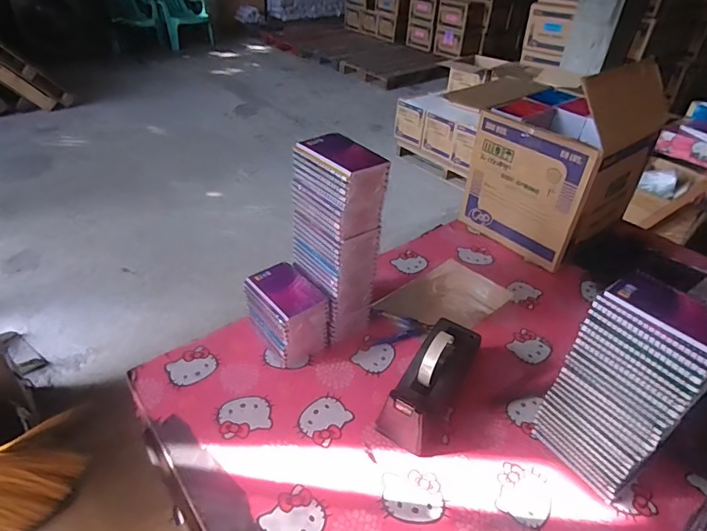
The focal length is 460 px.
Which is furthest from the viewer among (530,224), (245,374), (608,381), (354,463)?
(530,224)

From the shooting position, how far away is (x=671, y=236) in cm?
226.9

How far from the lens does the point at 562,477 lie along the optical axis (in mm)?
660

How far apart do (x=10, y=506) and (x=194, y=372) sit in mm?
938

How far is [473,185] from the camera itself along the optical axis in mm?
1141

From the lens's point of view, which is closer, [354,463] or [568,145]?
[354,463]

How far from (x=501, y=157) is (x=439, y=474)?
71.1 centimetres

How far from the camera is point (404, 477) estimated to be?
0.651 m

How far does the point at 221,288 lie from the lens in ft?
7.354

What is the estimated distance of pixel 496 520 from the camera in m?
0.610

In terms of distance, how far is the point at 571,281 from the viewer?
1022 millimetres

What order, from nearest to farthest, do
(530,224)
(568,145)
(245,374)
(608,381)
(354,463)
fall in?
(608,381) < (354,463) < (245,374) < (568,145) < (530,224)

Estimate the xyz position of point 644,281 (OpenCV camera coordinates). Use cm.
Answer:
(36.4, 2.0, 57.4)

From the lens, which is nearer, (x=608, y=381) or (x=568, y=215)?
(x=608, y=381)

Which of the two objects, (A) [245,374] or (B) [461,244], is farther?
(B) [461,244]

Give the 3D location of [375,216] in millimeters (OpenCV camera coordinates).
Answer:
(35, -79, 742)

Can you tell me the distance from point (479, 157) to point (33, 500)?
155.7cm

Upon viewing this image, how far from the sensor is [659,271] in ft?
3.349

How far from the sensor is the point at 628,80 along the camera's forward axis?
36.02 inches

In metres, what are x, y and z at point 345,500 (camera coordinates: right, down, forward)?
(-0.011, 0.320, 0.622)

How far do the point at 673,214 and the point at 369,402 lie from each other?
2.153 m

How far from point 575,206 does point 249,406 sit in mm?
750

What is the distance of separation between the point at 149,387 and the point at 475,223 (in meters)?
0.841
